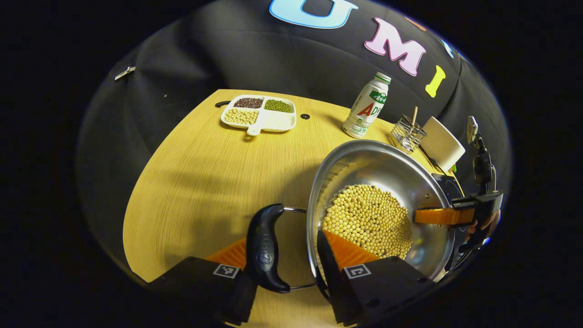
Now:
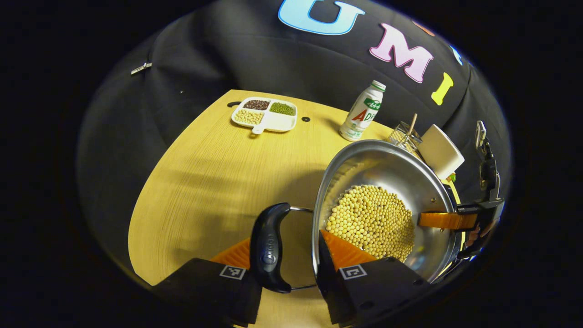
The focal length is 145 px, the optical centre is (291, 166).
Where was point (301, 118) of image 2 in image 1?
[300, 116]
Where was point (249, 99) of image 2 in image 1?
[240, 98]
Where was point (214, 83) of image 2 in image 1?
[200, 84]
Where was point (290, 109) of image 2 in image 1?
[287, 106]
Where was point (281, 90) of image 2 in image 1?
[274, 87]
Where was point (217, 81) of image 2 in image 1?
[204, 81]
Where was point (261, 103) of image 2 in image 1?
[254, 101]
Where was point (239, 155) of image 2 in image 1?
[234, 161]
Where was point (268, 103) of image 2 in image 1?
[261, 100]
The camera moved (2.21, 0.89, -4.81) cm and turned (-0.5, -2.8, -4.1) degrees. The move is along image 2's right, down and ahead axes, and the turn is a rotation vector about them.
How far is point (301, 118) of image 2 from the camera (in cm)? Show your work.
In image 1: (300, 116)
Lens distortion: too large to triangulate
Depth ≈ 40.3 cm
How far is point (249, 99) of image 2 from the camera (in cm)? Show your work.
In image 1: (240, 98)
Lens distortion: too large to triangulate
Depth ≈ 37.1 cm
